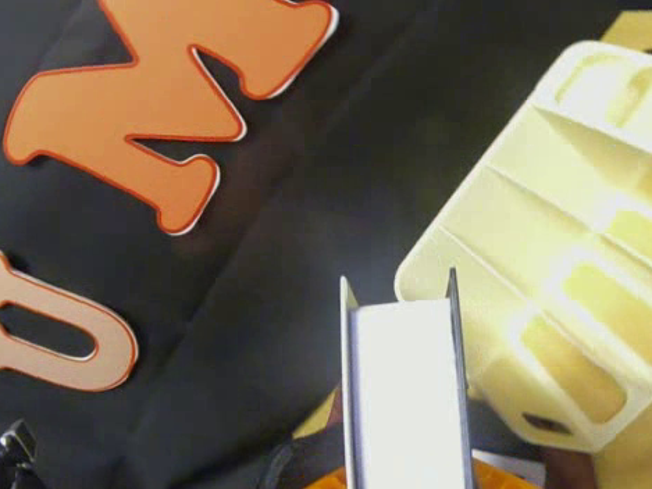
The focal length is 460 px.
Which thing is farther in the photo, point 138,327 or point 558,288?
point 138,327

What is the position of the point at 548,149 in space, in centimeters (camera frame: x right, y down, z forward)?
(21.9, -11.4, 39.9)

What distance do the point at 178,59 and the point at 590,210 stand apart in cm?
50.4

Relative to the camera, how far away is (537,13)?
51.7 cm

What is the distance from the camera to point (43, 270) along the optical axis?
0.534 m

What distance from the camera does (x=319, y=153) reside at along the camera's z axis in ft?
1.825

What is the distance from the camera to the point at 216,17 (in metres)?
0.437

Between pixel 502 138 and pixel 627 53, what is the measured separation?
0.164 metres

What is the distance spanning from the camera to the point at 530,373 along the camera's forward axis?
0.436 m

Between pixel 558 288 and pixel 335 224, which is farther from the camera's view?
pixel 335 224

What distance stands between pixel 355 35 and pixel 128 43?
0.878 feet

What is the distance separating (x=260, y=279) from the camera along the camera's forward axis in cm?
63.0

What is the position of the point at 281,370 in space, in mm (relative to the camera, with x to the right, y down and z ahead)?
(-79, 237, 719)

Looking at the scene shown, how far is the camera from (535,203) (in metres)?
0.422

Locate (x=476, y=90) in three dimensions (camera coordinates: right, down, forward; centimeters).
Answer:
(20.1, -24.9, 56.5)

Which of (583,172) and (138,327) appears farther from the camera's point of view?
(138,327)

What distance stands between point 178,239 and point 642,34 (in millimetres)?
805

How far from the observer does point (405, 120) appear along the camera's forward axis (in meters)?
0.562

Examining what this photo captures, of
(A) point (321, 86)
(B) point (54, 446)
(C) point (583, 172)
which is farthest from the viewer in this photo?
(B) point (54, 446)

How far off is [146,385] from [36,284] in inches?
10.32

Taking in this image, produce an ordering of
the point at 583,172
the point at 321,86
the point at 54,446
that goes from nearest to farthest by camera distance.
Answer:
the point at 583,172
the point at 321,86
the point at 54,446

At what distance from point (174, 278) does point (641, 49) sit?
0.813 m

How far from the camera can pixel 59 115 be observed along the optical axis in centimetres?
44.7
